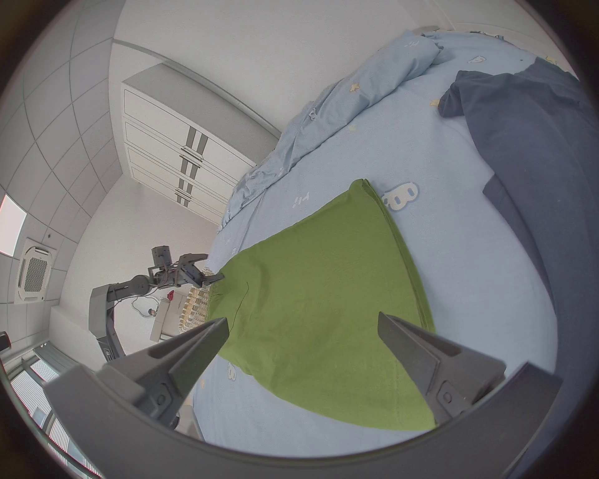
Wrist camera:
Looking at this photo, what's the depth of the point at <293, 245>? Use cm. -> 27.3
Range to the point at <392, 175>? Use cm. -> 19.5
Estimate how far from the lens the point at <224, 105> is. Use cm. -> 115.1
Do you think the point at <426, 124> or the point at <430, 267> is closer to the camera? -> point at <430, 267>
What is the depth value of the point at <178, 136>? Use cm. -> 106.3
How far into the scene is the point at <323, 215>, counting from the camera? Use cm. -> 23.7
